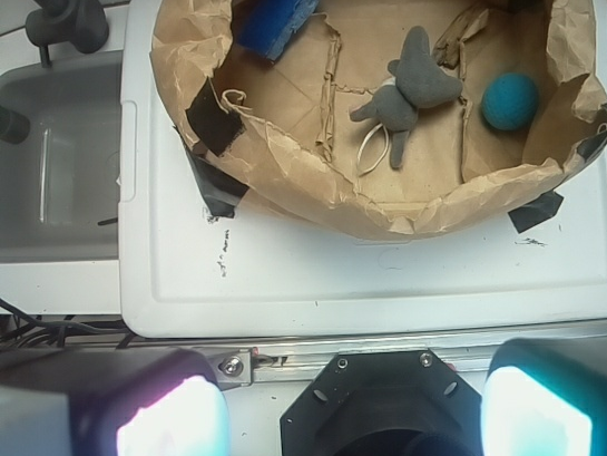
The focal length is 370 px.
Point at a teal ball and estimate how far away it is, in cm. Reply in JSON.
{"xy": [510, 98], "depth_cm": 25.6}
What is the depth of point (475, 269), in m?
0.282
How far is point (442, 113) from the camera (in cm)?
28.5
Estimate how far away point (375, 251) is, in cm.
28.3
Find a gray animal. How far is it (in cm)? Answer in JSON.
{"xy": [419, 85], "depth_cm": 25.0}
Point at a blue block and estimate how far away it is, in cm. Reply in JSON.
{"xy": [291, 1], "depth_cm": 25.9}
